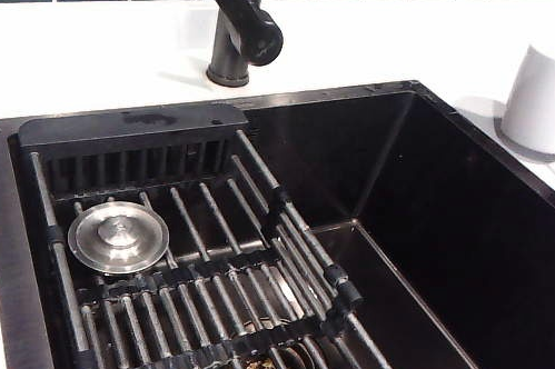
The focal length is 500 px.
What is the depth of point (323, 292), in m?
0.401
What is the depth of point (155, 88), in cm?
53.0
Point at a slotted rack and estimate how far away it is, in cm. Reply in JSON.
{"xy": [278, 278], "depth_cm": 45.9}
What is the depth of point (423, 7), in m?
0.698
